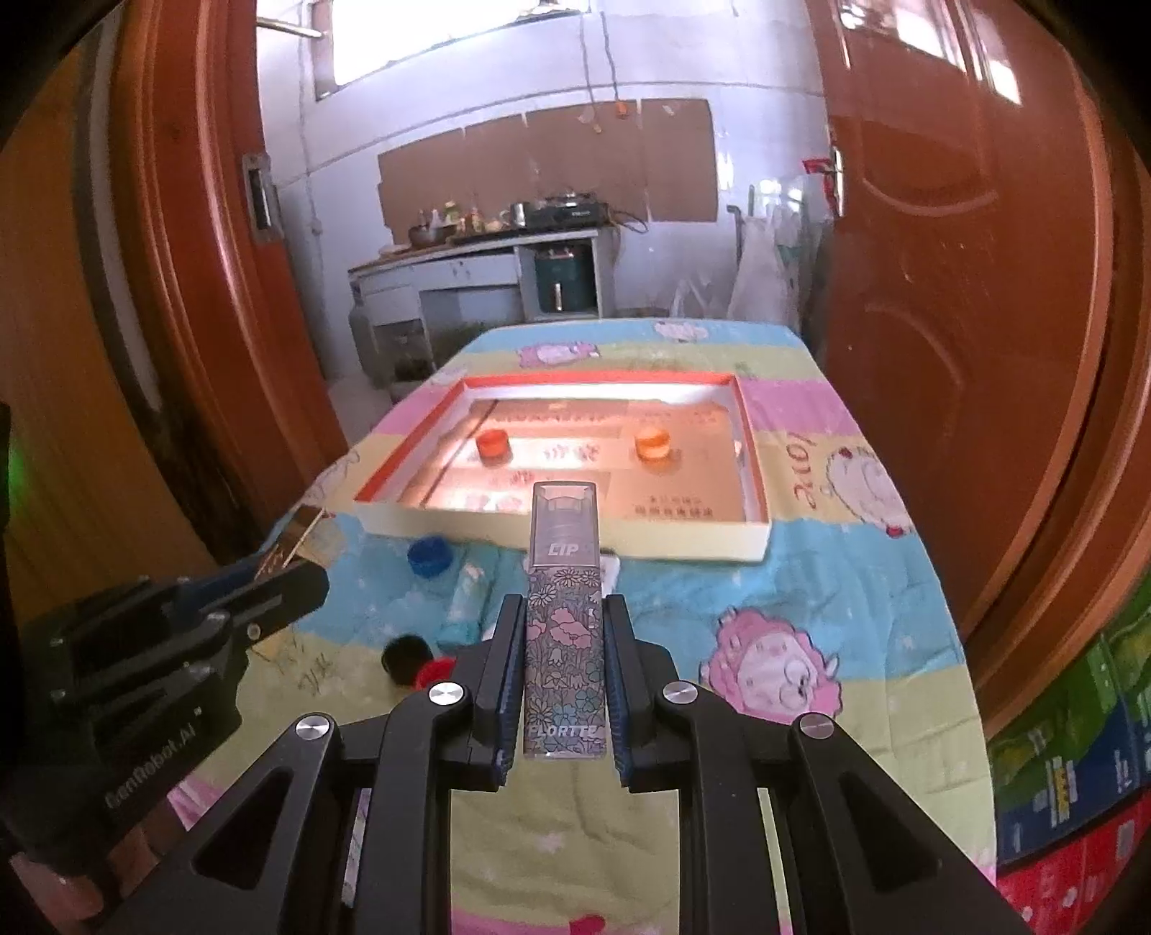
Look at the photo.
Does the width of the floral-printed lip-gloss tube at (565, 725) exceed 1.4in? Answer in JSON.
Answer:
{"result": false}
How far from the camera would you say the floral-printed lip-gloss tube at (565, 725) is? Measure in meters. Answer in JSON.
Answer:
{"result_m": 0.095}
